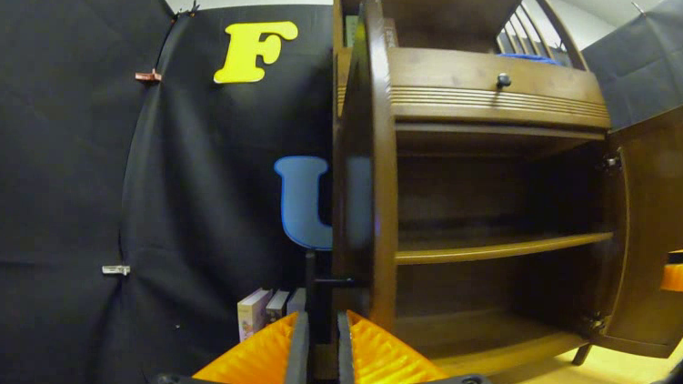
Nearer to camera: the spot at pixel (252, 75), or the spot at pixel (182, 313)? spot at pixel (182, 313)
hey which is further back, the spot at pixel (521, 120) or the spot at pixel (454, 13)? spot at pixel (454, 13)
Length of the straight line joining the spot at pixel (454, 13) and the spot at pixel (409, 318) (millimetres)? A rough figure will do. 1064
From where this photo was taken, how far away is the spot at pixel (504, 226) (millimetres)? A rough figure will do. 743
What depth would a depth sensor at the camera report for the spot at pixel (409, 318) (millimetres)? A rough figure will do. 725
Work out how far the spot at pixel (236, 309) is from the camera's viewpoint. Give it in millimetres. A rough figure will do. 797
